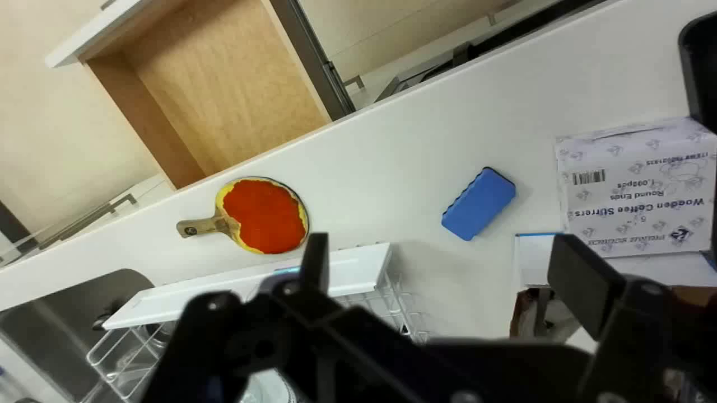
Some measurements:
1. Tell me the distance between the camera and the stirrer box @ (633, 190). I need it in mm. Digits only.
438
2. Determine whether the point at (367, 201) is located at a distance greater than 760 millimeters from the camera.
no
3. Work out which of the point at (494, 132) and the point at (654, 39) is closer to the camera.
point at (654, 39)
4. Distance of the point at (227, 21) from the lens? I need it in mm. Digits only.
815
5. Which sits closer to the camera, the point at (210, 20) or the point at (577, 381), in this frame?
point at (577, 381)
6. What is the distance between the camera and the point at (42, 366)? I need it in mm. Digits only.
1393
